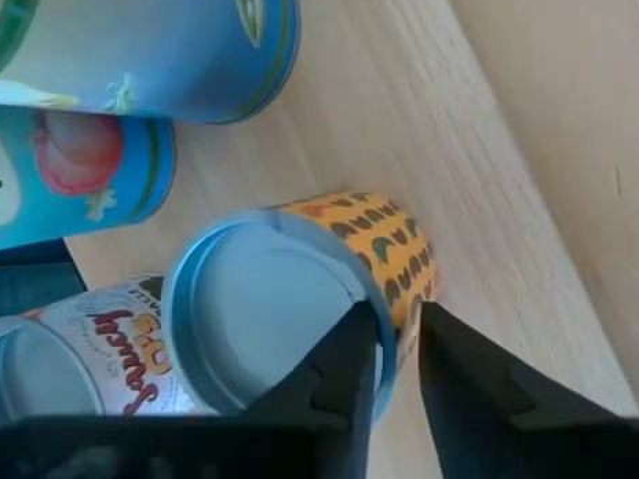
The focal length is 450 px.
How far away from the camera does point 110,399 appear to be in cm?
14.8

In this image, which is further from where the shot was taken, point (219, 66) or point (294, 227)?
point (219, 66)

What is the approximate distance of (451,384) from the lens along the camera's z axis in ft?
0.26

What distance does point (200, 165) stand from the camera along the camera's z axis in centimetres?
18.2

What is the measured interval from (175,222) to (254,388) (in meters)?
0.09

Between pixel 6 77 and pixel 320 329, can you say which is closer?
pixel 6 77

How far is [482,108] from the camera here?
0.432ft

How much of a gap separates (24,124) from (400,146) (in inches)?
4.36

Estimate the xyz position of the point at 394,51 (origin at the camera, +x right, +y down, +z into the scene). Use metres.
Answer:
(0.024, -0.059, 0.140)

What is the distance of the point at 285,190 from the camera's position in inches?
6.60

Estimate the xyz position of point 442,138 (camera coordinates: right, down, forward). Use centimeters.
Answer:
(3.9, -3.2, 13.9)

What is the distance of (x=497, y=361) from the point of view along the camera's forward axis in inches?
2.70

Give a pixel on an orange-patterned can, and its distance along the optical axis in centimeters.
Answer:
(318, 292), 11.7 centimeters

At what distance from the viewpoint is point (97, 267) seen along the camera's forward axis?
219 mm

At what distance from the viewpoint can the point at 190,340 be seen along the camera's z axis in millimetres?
127

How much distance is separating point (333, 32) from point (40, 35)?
8.9cm

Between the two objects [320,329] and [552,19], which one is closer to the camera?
[320,329]

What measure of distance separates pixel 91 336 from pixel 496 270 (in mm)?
136
